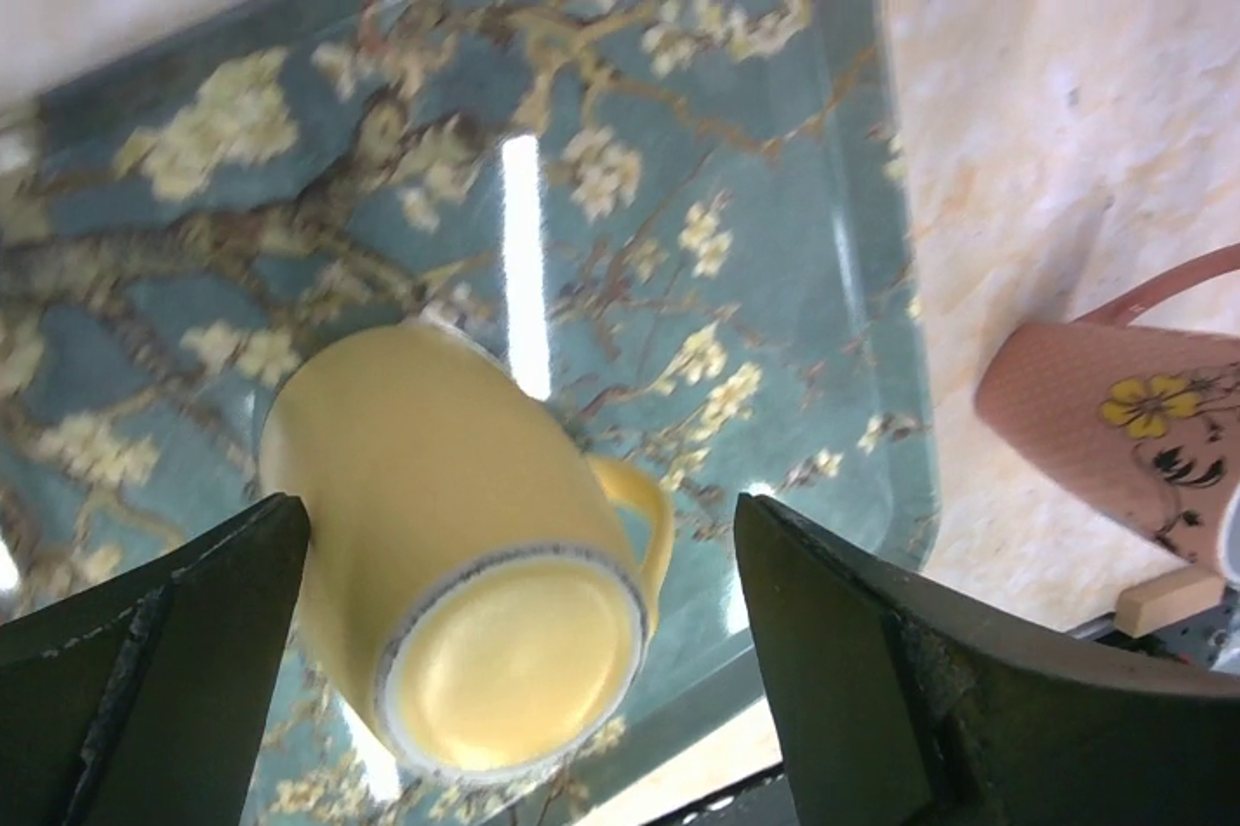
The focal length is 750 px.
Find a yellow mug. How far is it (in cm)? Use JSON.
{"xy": [477, 612], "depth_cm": 12.9}
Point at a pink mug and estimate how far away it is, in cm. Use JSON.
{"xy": [1112, 399], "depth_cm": 26.9}
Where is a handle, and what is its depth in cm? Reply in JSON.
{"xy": [632, 479], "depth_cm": 25.0}
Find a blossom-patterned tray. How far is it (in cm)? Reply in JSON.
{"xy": [585, 174], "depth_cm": 22.0}
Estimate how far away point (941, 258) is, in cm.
29.0
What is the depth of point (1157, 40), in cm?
28.8
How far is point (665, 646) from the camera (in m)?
0.31
